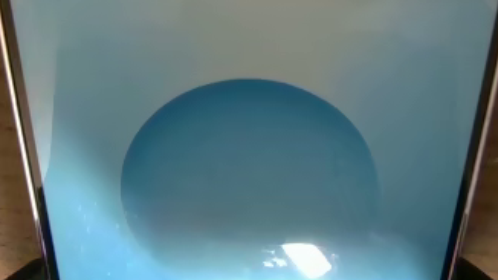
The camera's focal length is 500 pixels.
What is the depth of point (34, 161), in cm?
7.8
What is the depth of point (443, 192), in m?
0.08
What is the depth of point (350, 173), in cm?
7.6
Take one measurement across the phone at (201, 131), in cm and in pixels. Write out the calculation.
Actual size ≈ 7.0 cm
Edges: (19, 131), (485, 131)
Size in pixels = 485 − 19 = 466 px
